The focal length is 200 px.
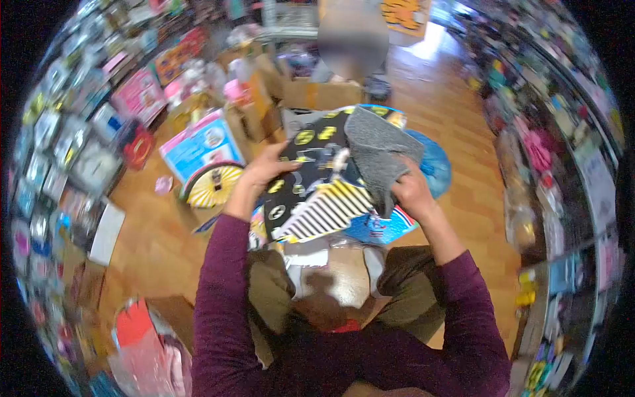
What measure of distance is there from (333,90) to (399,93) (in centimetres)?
73.7

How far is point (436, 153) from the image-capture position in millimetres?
905

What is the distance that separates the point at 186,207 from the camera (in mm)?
811

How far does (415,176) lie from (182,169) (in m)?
0.879

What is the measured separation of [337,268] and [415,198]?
0.560 meters

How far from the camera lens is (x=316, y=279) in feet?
2.584

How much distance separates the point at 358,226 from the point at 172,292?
1.031 meters

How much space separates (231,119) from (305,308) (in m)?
0.869

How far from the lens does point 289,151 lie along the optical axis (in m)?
0.387

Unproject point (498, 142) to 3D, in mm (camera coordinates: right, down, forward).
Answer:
(1243, -410, 964)

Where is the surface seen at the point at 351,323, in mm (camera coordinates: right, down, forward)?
(111, 443, 639)

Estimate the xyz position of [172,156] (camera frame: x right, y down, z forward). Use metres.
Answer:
(-0.616, -0.189, 0.666)

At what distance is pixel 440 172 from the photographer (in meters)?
0.848

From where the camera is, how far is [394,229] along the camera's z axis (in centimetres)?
84.4

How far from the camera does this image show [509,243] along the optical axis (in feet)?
2.480

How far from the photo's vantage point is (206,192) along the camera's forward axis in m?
0.846

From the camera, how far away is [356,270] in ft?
2.633
